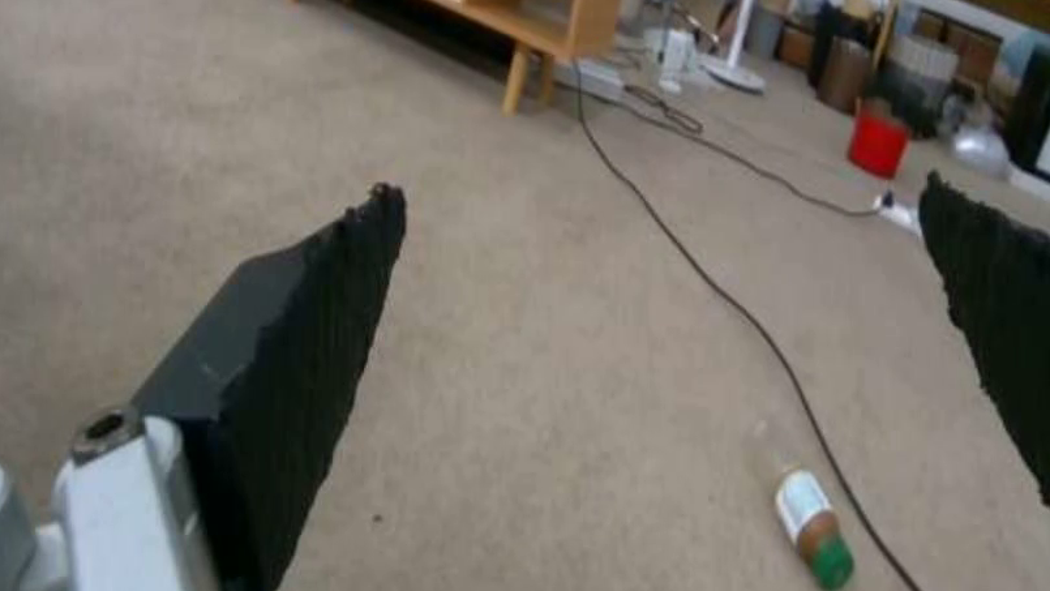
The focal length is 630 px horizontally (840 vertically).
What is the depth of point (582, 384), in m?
0.755
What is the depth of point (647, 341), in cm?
88.0
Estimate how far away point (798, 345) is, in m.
1.006
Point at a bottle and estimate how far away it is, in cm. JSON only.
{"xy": [811, 530], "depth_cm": 60.9}
